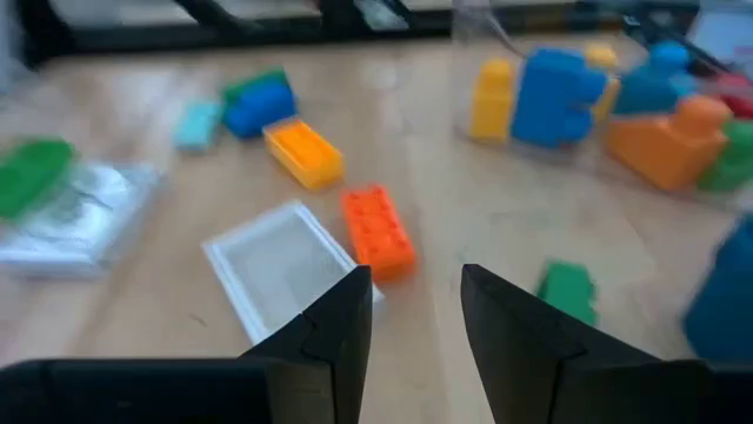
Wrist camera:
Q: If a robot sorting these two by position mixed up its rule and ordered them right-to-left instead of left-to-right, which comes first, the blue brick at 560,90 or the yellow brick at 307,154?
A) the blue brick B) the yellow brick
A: A
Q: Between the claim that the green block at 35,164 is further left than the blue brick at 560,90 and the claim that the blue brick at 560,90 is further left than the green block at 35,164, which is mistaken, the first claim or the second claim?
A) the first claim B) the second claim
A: B
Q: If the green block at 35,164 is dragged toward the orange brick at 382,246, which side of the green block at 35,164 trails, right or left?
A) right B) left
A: B
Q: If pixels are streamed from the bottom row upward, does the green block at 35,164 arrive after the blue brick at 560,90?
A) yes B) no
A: B
